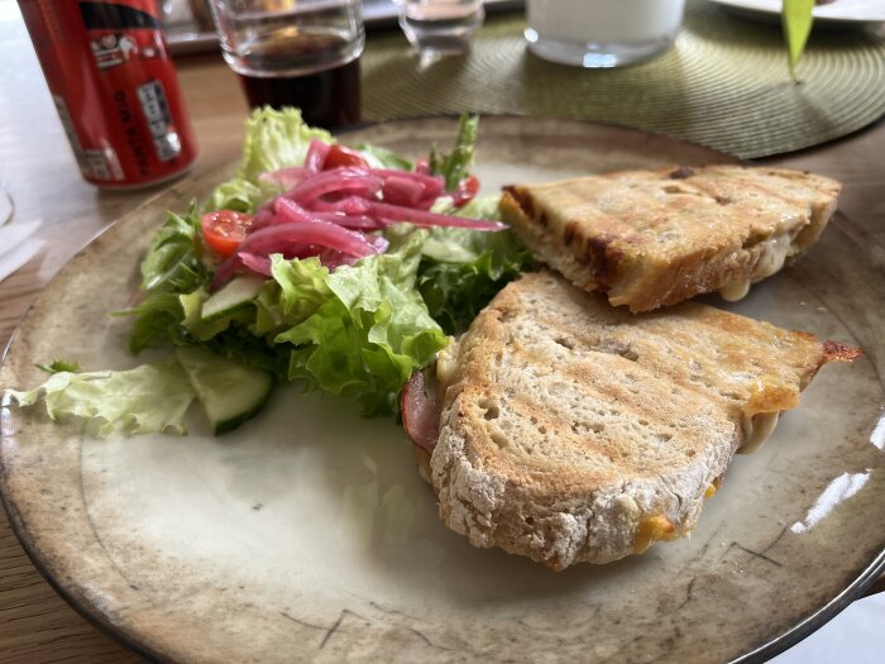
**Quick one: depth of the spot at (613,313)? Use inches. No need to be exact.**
Approximately 14 in

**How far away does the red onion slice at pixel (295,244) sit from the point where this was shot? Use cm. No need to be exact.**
Approximately 38 cm

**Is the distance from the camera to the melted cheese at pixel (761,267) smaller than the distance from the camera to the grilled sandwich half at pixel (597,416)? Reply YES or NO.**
NO

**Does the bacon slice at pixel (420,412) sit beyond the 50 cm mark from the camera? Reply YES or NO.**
NO

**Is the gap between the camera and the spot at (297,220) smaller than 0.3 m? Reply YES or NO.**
NO

